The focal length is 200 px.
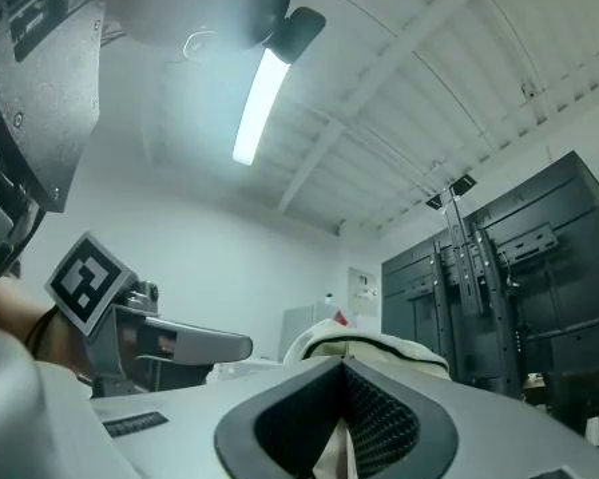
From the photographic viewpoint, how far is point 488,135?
1.374 m

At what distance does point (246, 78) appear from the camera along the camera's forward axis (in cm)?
154.5

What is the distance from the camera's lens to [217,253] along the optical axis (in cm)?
217.0

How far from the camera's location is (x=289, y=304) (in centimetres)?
220.8

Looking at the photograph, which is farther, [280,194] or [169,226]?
[280,194]

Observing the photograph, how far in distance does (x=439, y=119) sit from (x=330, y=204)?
1.692 m

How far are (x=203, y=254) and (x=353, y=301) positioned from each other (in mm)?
1786

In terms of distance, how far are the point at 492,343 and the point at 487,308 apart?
0.122 m

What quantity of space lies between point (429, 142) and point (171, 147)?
2.940 m

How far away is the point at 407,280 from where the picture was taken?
998mm

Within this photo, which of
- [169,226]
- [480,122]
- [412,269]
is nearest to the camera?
[412,269]

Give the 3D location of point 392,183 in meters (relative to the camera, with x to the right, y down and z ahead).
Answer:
(1.115, -0.702, 2.258)

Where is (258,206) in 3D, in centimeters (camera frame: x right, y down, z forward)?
(-52.7, -41.9, 263.2)

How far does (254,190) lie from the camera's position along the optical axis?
2.714 meters

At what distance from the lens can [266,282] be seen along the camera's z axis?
7.325 ft

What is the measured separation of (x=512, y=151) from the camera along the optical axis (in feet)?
4.228

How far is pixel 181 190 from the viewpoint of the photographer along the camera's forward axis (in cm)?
230.4

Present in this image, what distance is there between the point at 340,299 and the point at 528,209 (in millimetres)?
2118

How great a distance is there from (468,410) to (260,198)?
2778 millimetres

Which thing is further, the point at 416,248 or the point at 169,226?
the point at 169,226

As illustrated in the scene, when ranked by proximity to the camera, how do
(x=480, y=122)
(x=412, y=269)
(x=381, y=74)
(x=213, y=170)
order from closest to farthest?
(x=412, y=269)
(x=381, y=74)
(x=480, y=122)
(x=213, y=170)

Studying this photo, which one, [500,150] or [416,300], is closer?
[416,300]

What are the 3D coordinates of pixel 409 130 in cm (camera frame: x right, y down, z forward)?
(102.6, -109.5, 165.0)
